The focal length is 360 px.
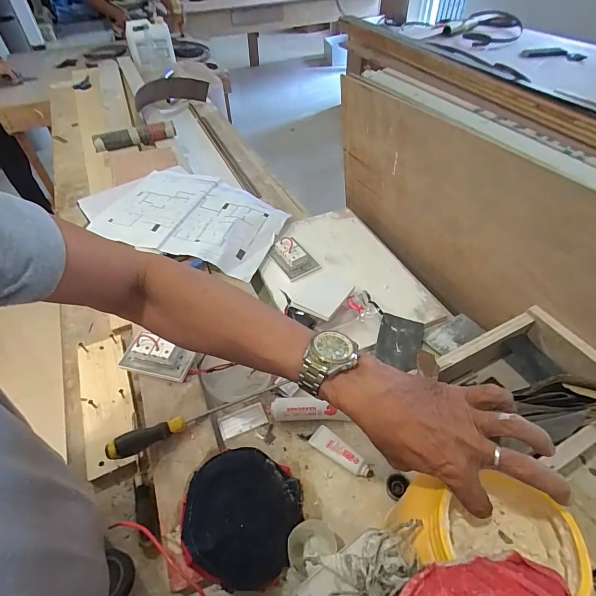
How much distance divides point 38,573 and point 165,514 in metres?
0.20

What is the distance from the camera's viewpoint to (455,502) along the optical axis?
364 mm

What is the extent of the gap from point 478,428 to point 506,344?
0.37 meters

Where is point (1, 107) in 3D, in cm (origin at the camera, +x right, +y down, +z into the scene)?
(-166.1, -106.5, 201.8)

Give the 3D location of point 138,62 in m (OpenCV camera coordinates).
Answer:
(-0.961, -1.422, 2.173)

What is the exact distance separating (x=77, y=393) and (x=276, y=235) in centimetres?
51.1

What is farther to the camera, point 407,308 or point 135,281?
point 407,308

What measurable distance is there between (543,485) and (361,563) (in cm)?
15.3

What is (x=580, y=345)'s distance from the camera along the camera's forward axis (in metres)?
0.56

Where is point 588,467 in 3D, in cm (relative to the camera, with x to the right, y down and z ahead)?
(44.5, 25.9, 55.2)

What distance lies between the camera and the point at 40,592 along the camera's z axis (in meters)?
0.28

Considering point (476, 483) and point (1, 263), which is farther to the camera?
point (476, 483)

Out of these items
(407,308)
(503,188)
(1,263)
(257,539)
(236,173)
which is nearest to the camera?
(1,263)

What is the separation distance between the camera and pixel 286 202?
1.07 m

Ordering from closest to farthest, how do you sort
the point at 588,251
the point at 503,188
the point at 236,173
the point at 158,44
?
1. the point at 588,251
2. the point at 503,188
3. the point at 236,173
4. the point at 158,44

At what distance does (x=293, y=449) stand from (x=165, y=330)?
0.32 meters

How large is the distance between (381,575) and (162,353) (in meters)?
0.45

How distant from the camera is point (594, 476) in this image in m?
0.54

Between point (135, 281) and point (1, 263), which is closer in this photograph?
point (1, 263)

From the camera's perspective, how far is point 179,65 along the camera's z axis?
77.93 inches

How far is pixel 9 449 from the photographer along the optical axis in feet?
0.98

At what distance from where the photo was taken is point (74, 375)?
25.90 inches

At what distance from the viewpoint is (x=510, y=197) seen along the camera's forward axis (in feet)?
1.96
